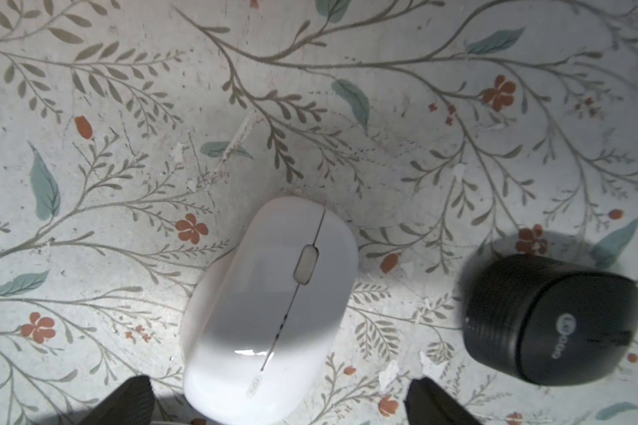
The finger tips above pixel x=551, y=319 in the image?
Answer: no
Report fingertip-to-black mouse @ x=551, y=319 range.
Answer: 12.9 cm
